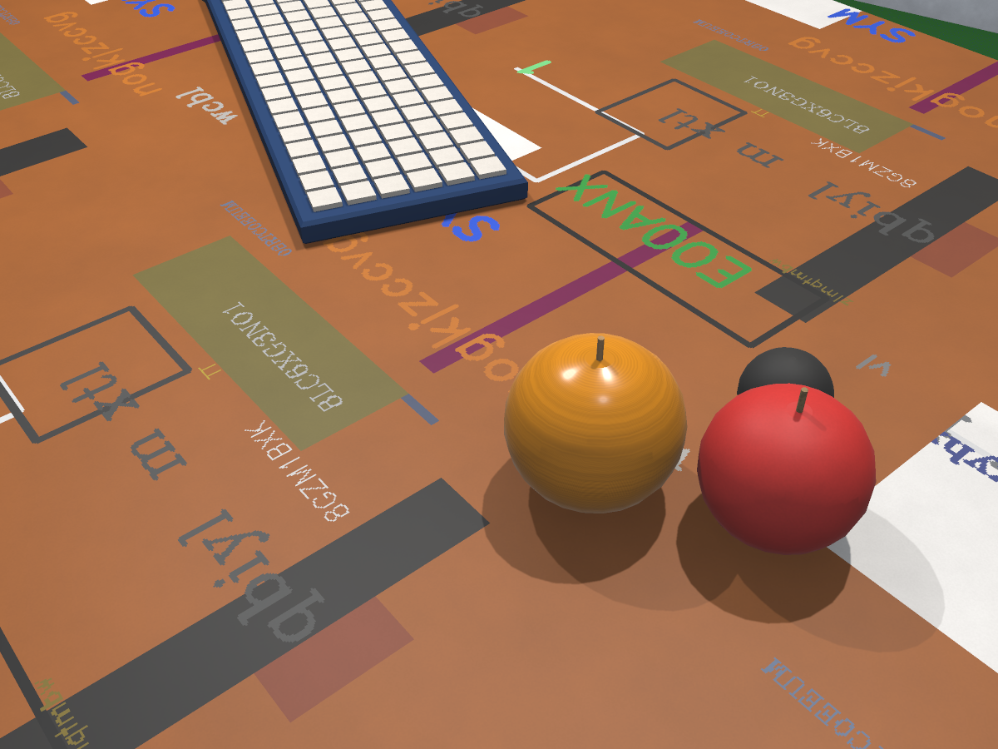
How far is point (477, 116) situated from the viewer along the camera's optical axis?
64.6 cm

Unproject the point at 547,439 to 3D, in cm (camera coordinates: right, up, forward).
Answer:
(1.8, -2.4, 38.3)

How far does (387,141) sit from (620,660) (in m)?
0.361

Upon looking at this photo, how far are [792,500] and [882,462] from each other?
0.312 feet

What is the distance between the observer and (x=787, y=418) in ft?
1.230

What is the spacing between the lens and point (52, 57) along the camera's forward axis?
0.742 m

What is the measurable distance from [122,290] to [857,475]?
1.209 ft

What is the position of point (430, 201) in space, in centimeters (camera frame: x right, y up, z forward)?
(-3.8, 9.5, 57.4)

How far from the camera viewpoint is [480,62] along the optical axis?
0.733m

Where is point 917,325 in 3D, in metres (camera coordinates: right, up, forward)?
(0.204, 0.024, 0.509)

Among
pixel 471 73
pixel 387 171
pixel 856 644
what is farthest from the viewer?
pixel 471 73

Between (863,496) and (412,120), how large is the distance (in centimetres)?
37.5

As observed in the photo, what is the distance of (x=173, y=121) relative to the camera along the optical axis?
0.670m

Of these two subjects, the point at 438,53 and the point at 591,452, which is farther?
the point at 438,53

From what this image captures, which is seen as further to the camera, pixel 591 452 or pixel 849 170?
pixel 849 170

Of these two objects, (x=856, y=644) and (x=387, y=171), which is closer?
(x=856, y=644)

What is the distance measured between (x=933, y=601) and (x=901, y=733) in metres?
0.060

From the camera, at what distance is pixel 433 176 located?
58.4cm

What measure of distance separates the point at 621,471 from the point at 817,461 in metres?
0.069

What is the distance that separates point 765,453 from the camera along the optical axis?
370 mm

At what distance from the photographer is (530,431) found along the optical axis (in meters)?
0.388

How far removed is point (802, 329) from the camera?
0.508 m

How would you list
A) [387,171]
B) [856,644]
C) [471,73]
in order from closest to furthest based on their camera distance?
[856,644] < [387,171] < [471,73]
